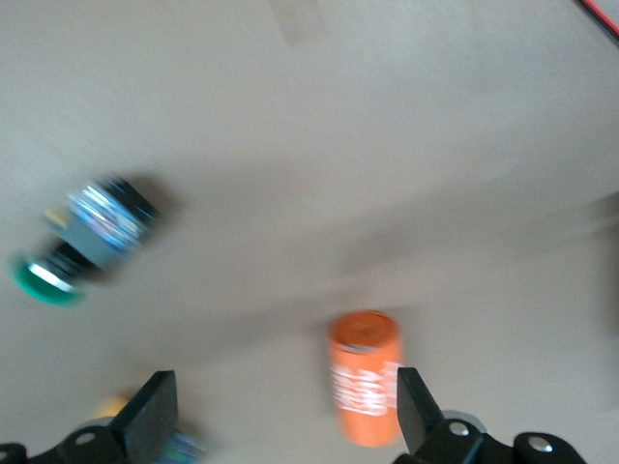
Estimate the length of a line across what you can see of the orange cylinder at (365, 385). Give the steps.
Actual span ≈ 9.1 cm
Edges: (365, 310), (365, 446)
Span in pixels = 446 - 310 = 136 px
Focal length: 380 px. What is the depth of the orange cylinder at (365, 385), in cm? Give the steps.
Depth = focal length × actual span / span in pixels = 380 × 9.1 / 136 = 25.4 cm
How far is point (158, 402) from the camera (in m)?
0.132
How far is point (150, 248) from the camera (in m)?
0.242
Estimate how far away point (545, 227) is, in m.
0.250
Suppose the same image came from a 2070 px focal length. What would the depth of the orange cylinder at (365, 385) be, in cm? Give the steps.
Depth = focal length × actual span / span in pixels = 2070 × 9.1 / 136 = 138.5 cm
